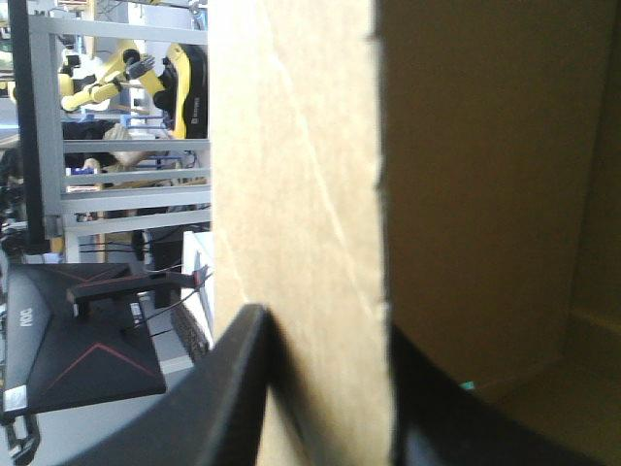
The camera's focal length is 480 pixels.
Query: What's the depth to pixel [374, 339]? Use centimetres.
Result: Its depth is about 7 cm.
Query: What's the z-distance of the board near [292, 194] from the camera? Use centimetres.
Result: 9 cm from the camera.
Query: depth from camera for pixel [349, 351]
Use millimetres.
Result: The depth is 79 mm.
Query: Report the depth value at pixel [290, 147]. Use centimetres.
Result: Pixel [290, 147] sits about 9 cm away.
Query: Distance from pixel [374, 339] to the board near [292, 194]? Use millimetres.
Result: Roughly 32 mm in a straight line.
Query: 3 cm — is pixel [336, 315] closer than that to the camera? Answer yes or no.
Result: no
